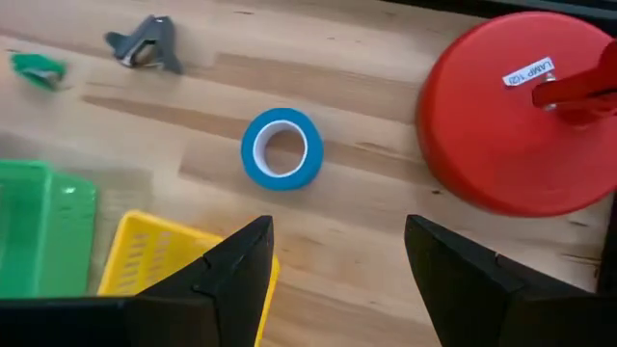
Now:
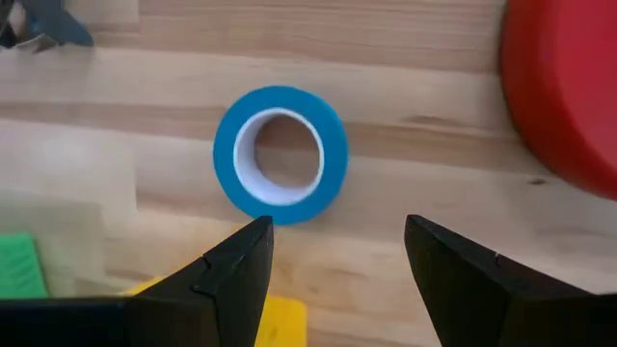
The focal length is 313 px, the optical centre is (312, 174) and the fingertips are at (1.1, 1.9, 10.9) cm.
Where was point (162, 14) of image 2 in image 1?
[228, 64]
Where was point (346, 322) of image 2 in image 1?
[305, 279]
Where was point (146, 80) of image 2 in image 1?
[208, 98]
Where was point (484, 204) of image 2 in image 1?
[403, 203]
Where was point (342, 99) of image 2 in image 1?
[324, 126]
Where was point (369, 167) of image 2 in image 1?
[334, 169]
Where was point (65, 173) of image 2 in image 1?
[136, 147]
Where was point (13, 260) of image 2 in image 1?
[82, 206]
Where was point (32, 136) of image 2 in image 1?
[125, 122]
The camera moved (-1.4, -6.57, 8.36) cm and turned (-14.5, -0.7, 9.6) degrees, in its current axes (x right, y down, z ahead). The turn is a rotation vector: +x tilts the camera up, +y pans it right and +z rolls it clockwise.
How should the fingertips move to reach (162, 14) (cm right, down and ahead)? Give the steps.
Same point in image 1: (228, 64)
Lens distortion: small
With the camera's turn undone = (228, 64) rotated by (14.5, 0.7, -9.6) degrees = (195, -17)
Disparity in x = 195 − 162 = 33 px
Pixels from centre = 195 − 312 = -117 px
Depth = (focal length × move right − pixels from centre × move ahead) ÷ disparity = (313 × (-1.4) − (-117) × 8.36) ÷ 33 = (-438.2 − (-978.12)) ÷ 33 = 539.92 ÷ 33 = 16.4 cm
Right of the camera ≈ -8.0 cm
Down from the camera ≈ -8.5 cm
Offset = (right, down, depth) − fingertips = (-8.0, -8.5, 16.4) − (1.1, 1.9, 10.9) = (-9.1, -10.4, 5.5) cm
Would the fingertips close on that exact spot? no
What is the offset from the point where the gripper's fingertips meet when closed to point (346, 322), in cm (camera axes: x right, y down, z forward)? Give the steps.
Same point in image 1: (305, 279)
Lens distortion: small
With the camera's turn undone = (305, 279) rotated by (14.5, 0.7, -9.6) degrees = (319, 196)
Disparity in y = 196 − 322 = -126 px
Pixels from centre = 196 − 174 = 22 px
Depth = (focal length × move down − pixels from centre × move ahead) ÷ disparity = (313 × (-6.57) − 22 × 8.36) ÷ (-126) = (-2056.41 − 183.92) ÷ (-126) = -2240.33 ÷ (-126) = 17.8 cm
Right of the camera = (x − centre x) × depth ÷ focal length = (346 − 312) × 17.8 ÷ 313 = 1.9 cm
Down from the camera = (y − centre y) × depth ÷ focal length = (322 − 174) × 17.8 ÷ 313 = 8.4 cm
Offset = (right, down, depth) − fingertips = (1.9, 8.4, 17.8) − (1.1, 1.9, 10.9) = (0.8, 6.5, 6.9) cm
Would the fingertips close on that exact spot? no
